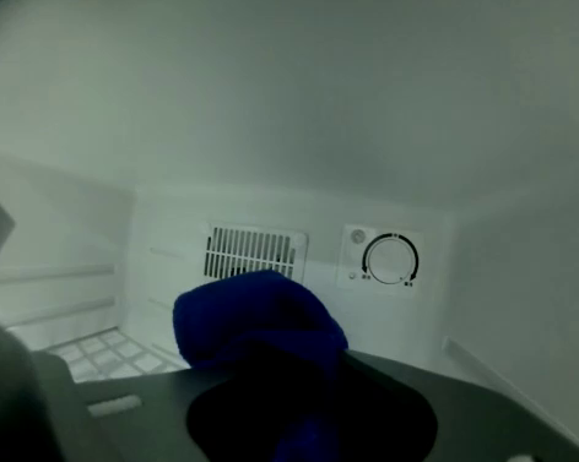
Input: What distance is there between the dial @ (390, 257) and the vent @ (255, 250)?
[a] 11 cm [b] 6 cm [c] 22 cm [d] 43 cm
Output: [a] 11 cm
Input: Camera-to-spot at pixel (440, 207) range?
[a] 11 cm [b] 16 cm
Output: [a] 11 cm
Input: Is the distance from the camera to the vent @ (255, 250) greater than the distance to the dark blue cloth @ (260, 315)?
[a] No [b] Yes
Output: [b] Yes
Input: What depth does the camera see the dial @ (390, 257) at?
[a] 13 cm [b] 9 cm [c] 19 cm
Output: [a] 13 cm
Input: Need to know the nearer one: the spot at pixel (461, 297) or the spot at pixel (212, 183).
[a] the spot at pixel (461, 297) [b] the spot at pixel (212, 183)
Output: [a] the spot at pixel (461, 297)
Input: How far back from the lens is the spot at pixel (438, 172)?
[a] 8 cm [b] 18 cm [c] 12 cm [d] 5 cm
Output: [a] 8 cm
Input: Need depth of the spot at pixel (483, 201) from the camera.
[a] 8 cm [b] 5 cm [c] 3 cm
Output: [a] 8 cm
